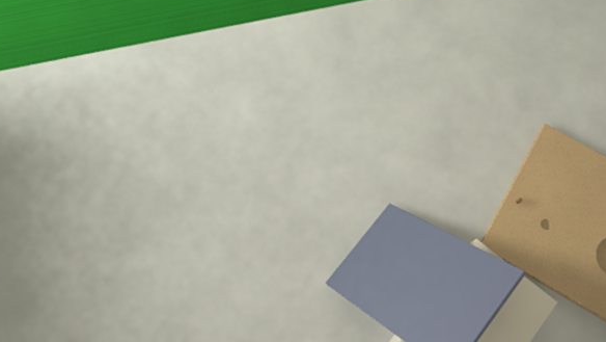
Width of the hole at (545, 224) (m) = 0.011
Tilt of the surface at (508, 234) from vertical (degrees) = 90
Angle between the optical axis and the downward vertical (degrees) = 15
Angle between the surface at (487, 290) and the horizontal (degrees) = 40
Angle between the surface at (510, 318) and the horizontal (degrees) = 0
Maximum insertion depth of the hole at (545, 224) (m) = 0.005
